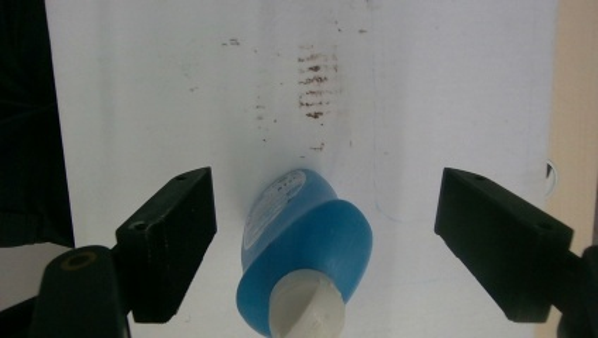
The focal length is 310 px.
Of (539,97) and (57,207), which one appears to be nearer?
(539,97)

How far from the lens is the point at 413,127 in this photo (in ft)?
1.053

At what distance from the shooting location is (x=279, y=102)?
30.2cm

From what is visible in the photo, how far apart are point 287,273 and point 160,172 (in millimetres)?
207

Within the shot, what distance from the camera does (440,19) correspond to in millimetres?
311

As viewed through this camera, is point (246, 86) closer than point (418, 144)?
Yes

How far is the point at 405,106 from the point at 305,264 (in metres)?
0.233

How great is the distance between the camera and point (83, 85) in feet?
0.917

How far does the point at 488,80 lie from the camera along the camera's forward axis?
12.80 inches

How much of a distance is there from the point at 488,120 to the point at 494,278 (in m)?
0.304

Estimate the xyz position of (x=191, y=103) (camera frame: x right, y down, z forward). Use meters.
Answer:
(-0.103, -0.062, 0.292)

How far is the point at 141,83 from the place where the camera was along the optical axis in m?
0.285

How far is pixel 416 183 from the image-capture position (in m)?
0.329

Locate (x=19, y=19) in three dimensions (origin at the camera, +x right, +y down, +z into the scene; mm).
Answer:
(-325, -174, 355)

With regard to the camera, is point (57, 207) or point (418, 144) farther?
point (57, 207)

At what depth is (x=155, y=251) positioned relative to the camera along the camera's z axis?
69 millimetres

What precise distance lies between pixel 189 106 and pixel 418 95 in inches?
9.06

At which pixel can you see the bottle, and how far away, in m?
[306, 254], 0.145 m
